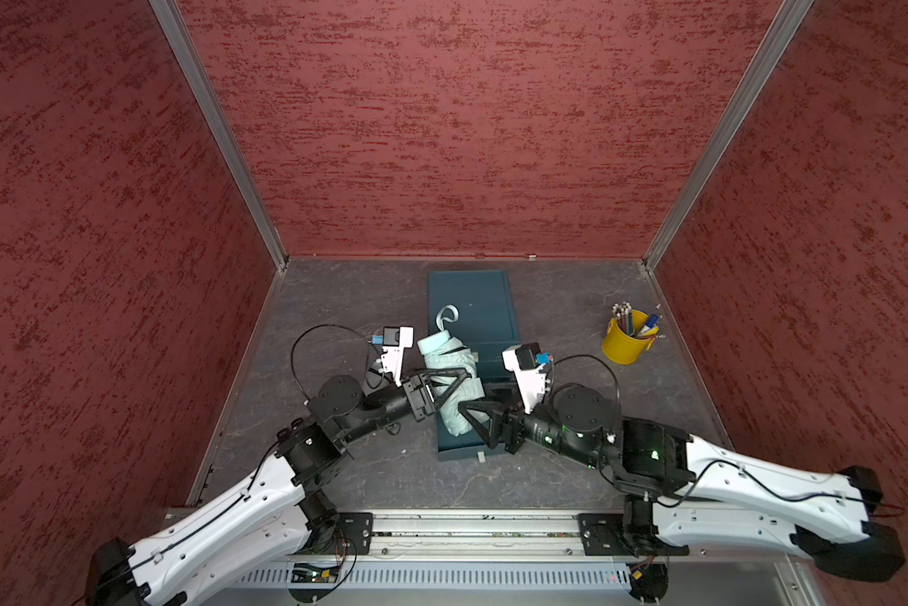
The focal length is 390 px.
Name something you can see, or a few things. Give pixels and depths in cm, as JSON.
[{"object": "pens in cup", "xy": [623, 311], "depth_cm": 89.4}, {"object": "yellow pen cup", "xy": [639, 318], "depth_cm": 97.7}, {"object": "aluminium base rail", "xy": [342, 534], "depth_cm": 74.9}]
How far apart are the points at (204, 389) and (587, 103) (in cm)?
109.6
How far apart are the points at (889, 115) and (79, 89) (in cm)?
124.0
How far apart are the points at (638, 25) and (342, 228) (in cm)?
88.4
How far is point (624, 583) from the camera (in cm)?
71.2
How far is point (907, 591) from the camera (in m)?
0.57
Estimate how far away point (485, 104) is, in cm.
88.6
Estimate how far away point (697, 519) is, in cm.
59.0
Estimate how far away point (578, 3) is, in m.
0.74
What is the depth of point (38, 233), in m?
0.53
